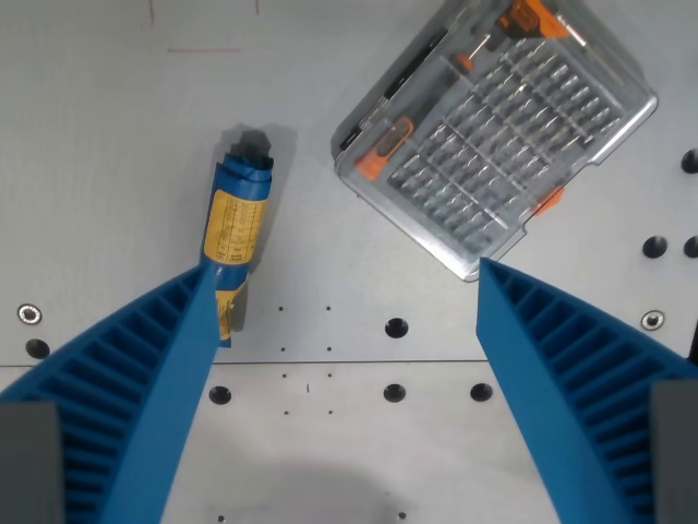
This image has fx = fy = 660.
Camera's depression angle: 64°
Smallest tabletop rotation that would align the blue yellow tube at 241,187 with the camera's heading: 17°
